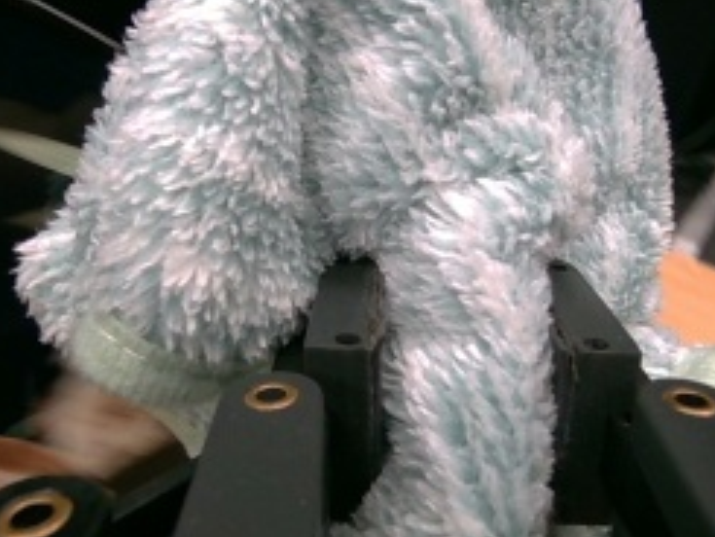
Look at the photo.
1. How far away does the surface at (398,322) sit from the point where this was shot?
It's 90 mm away.
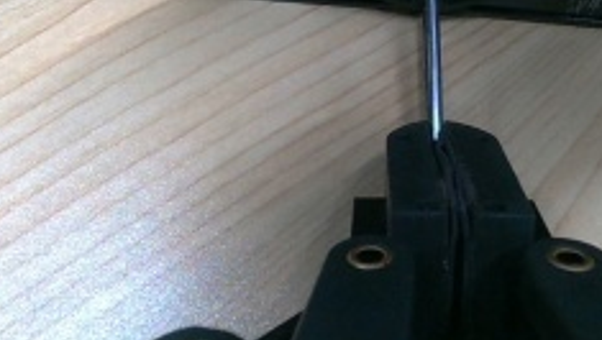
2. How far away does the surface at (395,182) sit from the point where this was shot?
It's 81 mm away.
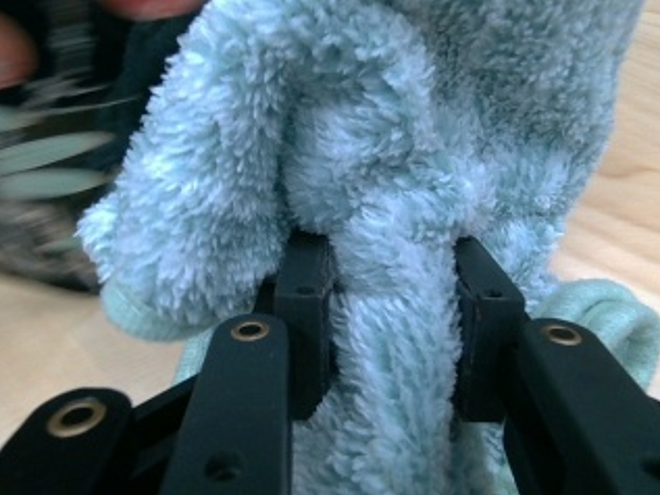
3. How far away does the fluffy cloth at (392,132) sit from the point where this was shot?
It's 80 mm away.
